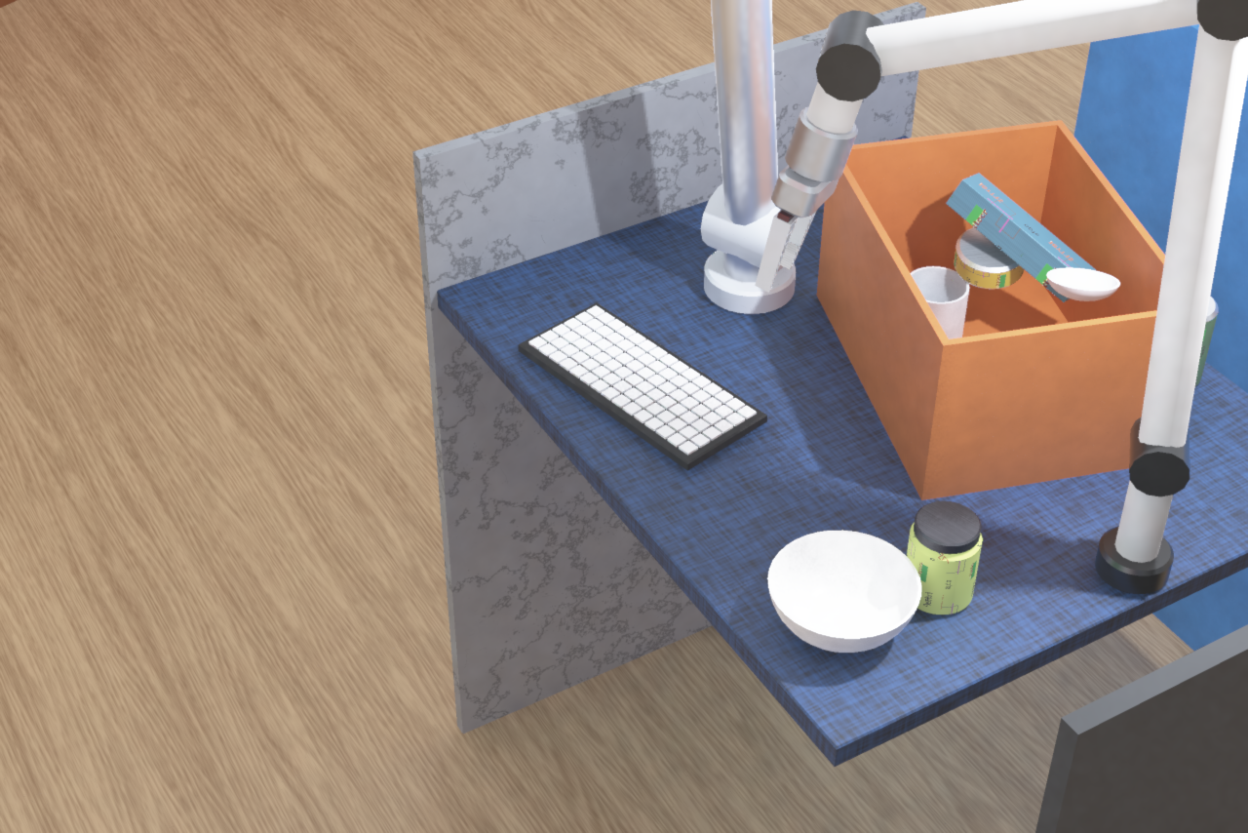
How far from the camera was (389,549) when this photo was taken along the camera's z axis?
3.324 meters

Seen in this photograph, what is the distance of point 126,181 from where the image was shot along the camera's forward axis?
421.5 cm

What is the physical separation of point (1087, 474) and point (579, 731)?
1103 millimetres

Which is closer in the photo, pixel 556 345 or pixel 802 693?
pixel 802 693

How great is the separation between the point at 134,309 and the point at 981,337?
228.5 cm

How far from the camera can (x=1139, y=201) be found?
290.3 cm

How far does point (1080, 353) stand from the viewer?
6.781 feet

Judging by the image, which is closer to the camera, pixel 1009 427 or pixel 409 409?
pixel 1009 427

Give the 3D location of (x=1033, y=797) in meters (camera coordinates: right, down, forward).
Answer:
(0.624, 0.579, 2.913)

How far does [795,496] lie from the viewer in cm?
216.0

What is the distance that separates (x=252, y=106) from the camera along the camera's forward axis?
4.463 m

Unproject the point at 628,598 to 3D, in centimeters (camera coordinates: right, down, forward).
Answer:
(0.7, 28.8, 302.8)

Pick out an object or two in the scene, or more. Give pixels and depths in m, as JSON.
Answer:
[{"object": "box", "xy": [1013, 230], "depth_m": 2.267}, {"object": "bowl", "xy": [843, 590], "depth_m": 2.037}]

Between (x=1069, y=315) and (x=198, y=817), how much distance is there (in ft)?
4.856

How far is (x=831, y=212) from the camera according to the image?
2.343 meters

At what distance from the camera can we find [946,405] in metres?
2.071

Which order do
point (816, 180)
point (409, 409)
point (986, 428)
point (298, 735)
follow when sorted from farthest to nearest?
point (409, 409)
point (298, 735)
point (986, 428)
point (816, 180)

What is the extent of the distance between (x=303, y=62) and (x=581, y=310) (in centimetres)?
244.0
